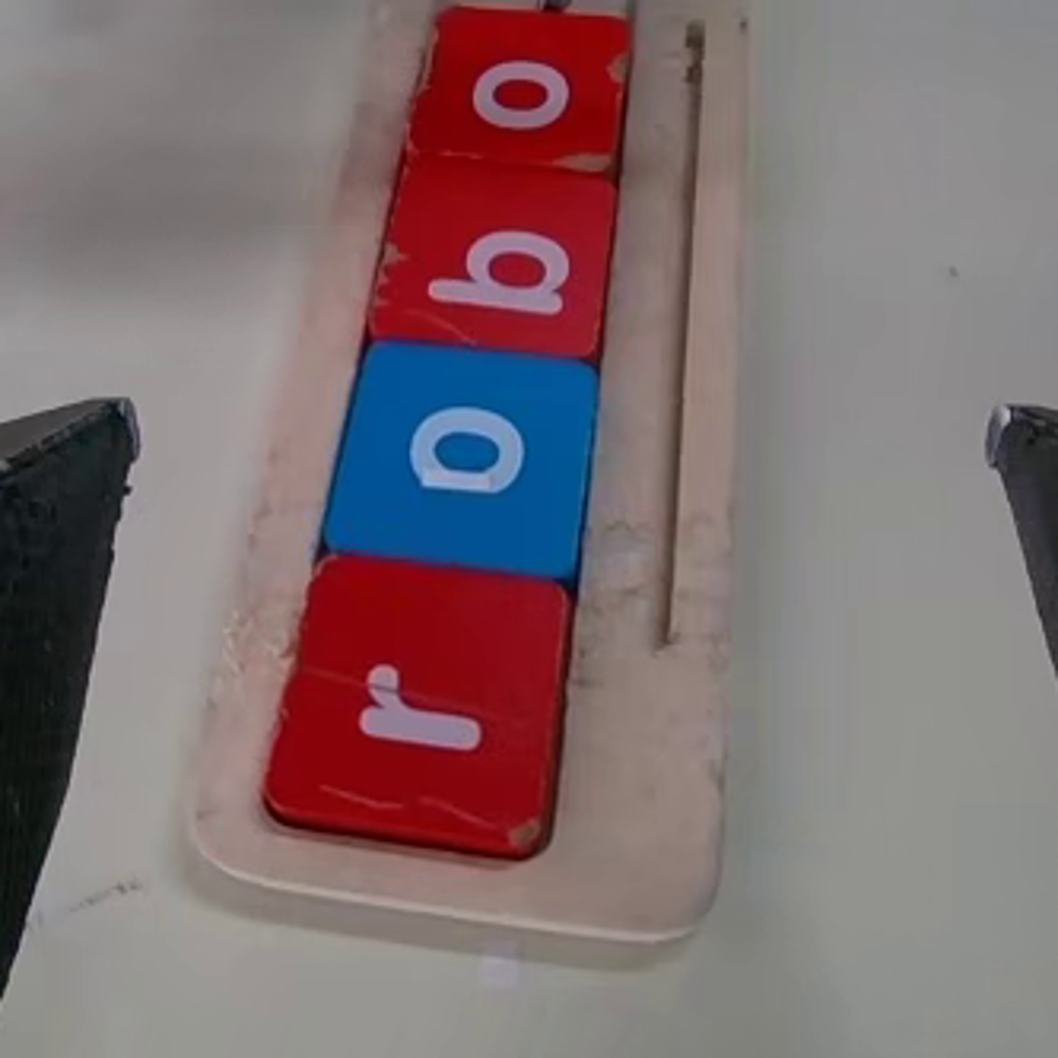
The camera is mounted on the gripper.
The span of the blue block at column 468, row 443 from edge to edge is 1.2 inches.
